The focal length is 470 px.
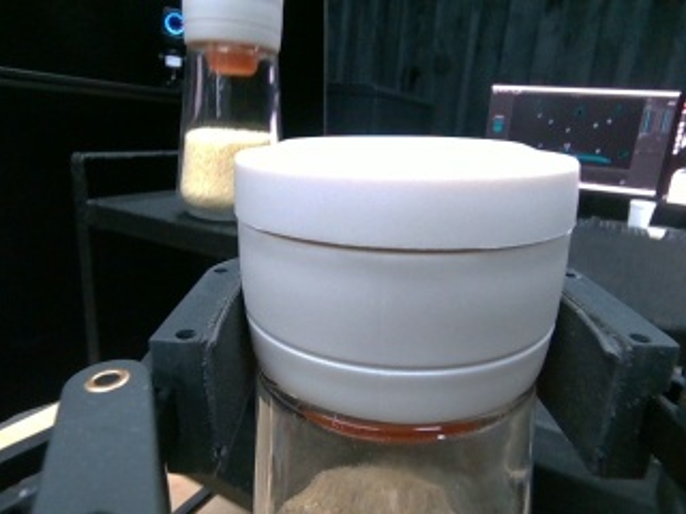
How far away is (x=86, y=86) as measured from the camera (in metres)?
1.108

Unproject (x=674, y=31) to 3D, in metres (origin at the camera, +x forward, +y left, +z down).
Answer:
(2.157, -1.559, -1.065)

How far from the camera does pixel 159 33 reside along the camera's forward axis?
1.258 meters

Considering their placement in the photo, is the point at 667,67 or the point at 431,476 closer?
the point at 431,476

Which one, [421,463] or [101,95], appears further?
[101,95]

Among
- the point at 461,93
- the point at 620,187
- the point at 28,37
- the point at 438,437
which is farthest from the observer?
the point at 461,93

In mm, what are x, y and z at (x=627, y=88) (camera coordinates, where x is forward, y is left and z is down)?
(2082, -1288, -763)

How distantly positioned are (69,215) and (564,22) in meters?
2.468

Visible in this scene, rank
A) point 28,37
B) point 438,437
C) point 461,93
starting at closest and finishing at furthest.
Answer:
point 438,437 → point 28,37 → point 461,93

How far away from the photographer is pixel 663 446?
6.7cm

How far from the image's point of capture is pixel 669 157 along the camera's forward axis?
2.019 m

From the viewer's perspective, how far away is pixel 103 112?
116.0 cm

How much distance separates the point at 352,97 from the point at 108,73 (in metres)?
0.922

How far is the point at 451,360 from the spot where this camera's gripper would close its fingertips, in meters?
0.048

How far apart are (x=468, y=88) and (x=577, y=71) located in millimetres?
570

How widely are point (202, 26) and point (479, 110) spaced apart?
8.741 ft

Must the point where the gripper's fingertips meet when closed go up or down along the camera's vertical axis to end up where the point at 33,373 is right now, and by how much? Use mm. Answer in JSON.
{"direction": "down", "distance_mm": 276}

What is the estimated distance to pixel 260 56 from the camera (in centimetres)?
25.8

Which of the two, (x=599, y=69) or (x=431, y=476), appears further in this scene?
(x=599, y=69)

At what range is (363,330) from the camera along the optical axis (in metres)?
0.064

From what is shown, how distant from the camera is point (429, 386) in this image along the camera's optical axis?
0.066 meters

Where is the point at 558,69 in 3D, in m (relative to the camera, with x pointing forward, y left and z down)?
(2.427, -1.135, -0.988)

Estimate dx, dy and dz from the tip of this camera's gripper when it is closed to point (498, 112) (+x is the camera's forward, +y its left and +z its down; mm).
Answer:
(2259, -786, -747)

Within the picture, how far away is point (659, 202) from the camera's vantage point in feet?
6.731

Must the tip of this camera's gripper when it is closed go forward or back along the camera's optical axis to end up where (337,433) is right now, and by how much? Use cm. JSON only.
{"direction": "back", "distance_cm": 4.1}

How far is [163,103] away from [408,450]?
140.9 centimetres
